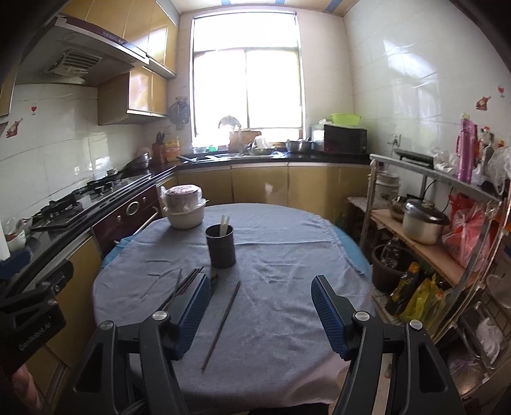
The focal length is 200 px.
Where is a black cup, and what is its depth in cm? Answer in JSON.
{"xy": [220, 247], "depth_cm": 50.2}
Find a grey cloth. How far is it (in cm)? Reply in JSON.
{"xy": [274, 358], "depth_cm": 29.1}
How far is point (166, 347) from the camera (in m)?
0.060
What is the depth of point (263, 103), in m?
1.728
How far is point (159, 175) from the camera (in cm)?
108.5
